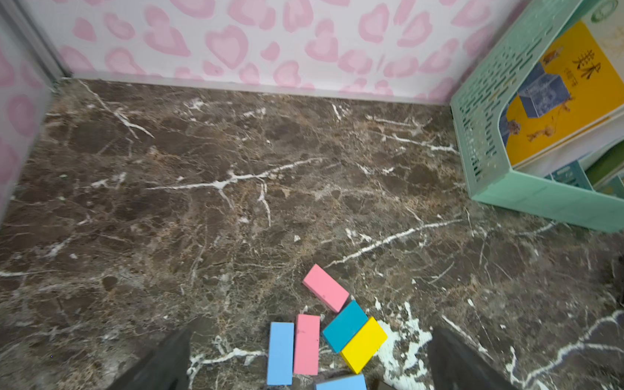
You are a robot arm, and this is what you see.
depth reading for point (x=345, y=276)	14in
depth reading for point (x=105, y=214)	13in
depth reading for point (x=285, y=162)	17in
depth reading for point (x=332, y=118)	20in
depth reading for point (x=124, y=277)	12in
depth reading for point (x=528, y=263)	17in
direct distance point (x=528, y=263)–point (x=124, y=277)	25in
point (x=345, y=276) to point (x=413, y=184) dist	9in
